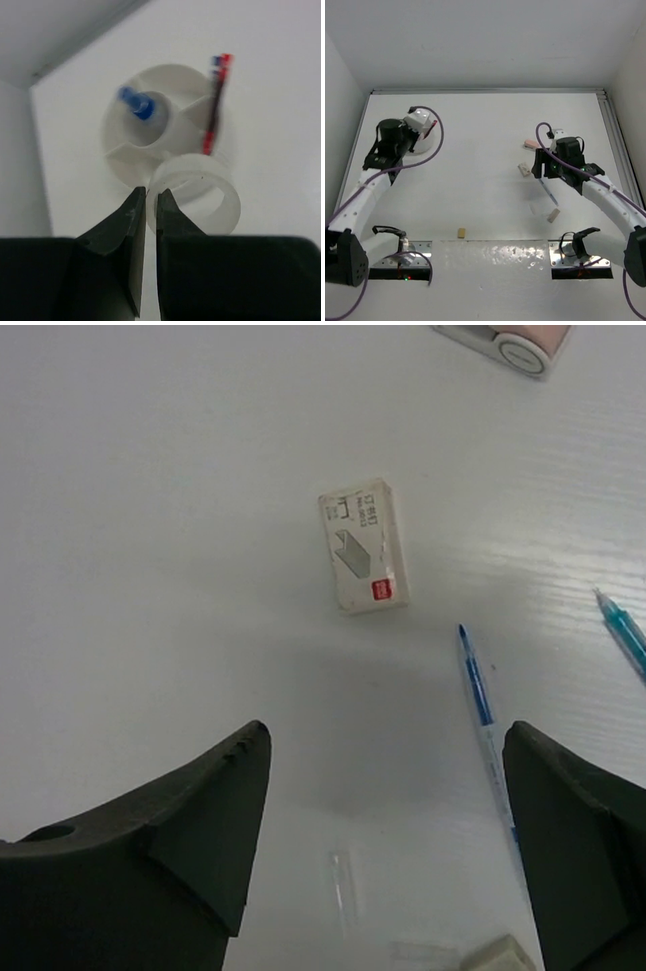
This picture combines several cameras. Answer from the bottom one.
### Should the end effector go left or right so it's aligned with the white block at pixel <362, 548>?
left

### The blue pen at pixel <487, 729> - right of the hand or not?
yes

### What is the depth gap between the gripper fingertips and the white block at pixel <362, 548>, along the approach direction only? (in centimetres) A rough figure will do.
11 centimetres

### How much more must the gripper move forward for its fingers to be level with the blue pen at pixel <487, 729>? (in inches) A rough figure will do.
2 inches

